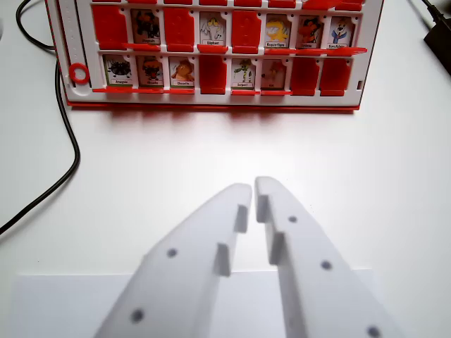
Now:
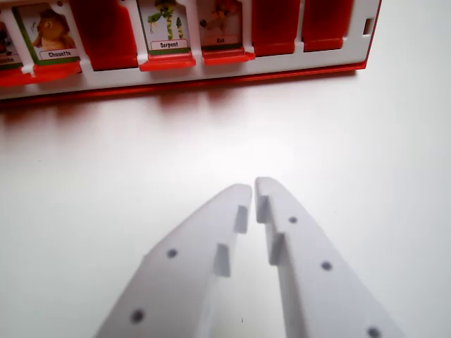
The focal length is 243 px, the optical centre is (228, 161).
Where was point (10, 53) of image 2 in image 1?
[157, 79]
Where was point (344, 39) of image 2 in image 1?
[345, 91]
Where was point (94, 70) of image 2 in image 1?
[201, 93]
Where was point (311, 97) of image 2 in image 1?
[323, 123]
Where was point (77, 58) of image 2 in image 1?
[192, 86]
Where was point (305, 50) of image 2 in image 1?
[321, 95]
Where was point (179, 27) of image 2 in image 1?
[249, 76]
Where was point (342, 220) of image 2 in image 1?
[340, 196]
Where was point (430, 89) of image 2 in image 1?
[405, 127]
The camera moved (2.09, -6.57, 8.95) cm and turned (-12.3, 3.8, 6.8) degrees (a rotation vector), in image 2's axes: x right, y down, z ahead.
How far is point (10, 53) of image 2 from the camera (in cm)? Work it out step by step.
In image 1: (157, 79)
Lens distortion: small
Corrected for the turn = (157, 79) rotated by (12.3, -3.8, -6.8) degrees = (117, 24)
Parallax in x = 117 - 10 = 107 px
Pixels from centre = 117 - 228 = -111 px
Depth = (focal length × move right - pixels from centre × move ahead) / parallax = (243 × 2.09 - (-111) × 8.95) / 107 = (507.87 - (-993.45)) / 107 = 1501.32 / 107 = 14.0 cm
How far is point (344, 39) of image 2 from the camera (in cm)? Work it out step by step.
In image 1: (345, 91)
Lens distortion: small
Corrected for the turn = (345, 91) rotated by (12.3, -3.8, -6.8) degrees = (323, 19)
Parallax in x = 323 - 344 = -21 px
Pixels from centre = 323 - 228 = 95 px
Depth = (focal length × move right - pixels from centre × move ahead) / parallax = (243 × 2.09 - 95 × 8.95) / (-21) = (507.87 - 850.25) / (-21) = -342.38 / (-21) = 16.3 cm
